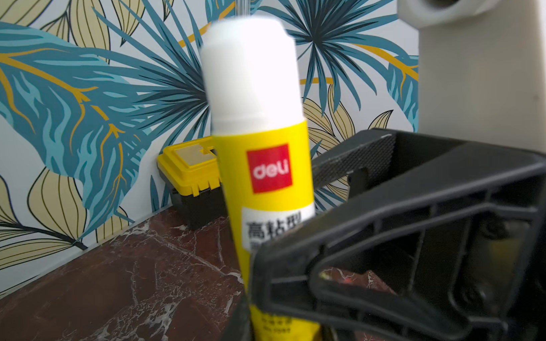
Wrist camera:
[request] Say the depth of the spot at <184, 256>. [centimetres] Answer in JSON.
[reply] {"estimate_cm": 56.2}
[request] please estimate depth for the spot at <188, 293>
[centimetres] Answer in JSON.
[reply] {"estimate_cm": 49.1}
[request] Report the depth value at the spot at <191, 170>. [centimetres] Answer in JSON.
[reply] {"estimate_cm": 53.8}
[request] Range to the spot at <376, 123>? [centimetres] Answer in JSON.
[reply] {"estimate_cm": 56.9}
